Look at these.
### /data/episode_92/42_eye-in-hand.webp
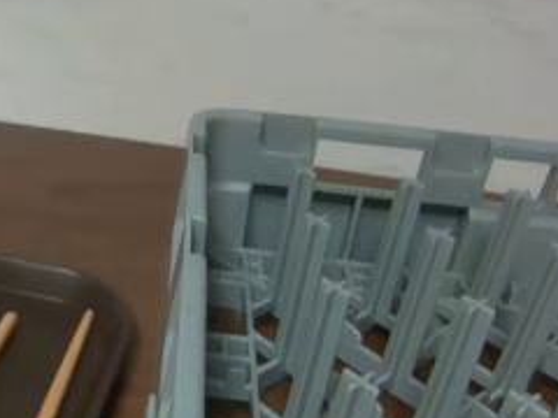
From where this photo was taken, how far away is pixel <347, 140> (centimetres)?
43.2 centimeters.

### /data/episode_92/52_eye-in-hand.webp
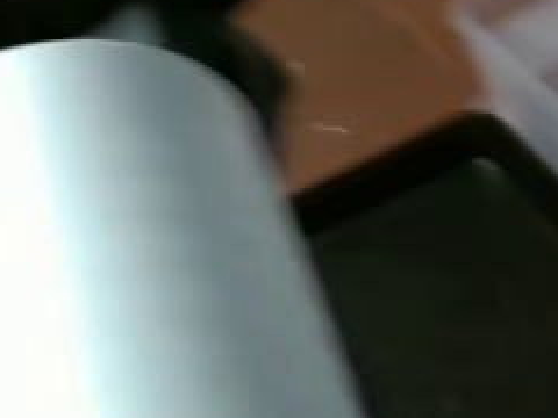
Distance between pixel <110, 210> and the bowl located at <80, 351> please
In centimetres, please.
1.8 centimeters.

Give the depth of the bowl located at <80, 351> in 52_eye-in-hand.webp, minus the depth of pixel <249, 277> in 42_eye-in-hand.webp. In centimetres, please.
-36.2 centimeters.

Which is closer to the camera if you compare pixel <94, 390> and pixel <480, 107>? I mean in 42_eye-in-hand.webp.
Pixel <94, 390>.

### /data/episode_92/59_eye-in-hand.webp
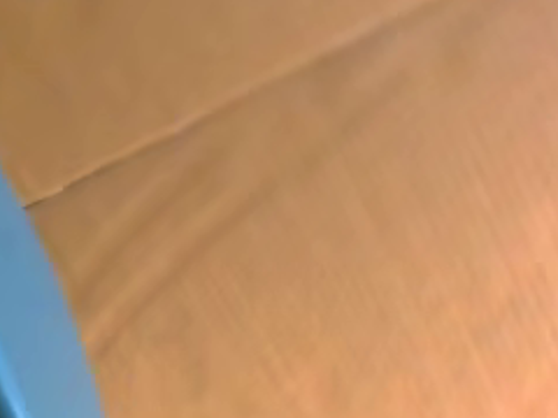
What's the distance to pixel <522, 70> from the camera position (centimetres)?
41.0 centimeters.

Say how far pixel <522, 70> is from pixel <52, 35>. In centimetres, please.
23.6 centimeters.

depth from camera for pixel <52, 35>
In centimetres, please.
39.0 centimeters.

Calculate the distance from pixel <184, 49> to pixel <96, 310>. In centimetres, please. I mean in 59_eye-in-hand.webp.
16.9 centimeters.

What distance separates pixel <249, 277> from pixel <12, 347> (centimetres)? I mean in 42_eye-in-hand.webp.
14.3 centimeters.

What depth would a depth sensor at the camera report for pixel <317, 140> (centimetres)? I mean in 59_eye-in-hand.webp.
41.8 centimeters.

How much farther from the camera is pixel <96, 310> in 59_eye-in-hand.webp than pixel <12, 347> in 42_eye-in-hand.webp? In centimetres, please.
9.8 centimeters.

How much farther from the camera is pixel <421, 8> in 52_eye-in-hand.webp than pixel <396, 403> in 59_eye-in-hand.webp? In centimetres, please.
30.7 centimeters.

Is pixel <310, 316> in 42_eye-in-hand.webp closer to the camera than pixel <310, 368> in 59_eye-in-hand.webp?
Yes.

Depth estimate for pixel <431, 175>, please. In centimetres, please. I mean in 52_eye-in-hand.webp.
60.1 centimeters.

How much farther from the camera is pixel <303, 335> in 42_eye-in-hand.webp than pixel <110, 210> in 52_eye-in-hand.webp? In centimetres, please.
29.8 centimeters.

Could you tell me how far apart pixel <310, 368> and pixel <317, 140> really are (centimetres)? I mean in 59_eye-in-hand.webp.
14.4 centimeters.

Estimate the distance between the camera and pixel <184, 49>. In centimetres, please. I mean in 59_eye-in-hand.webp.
39.6 centimeters.

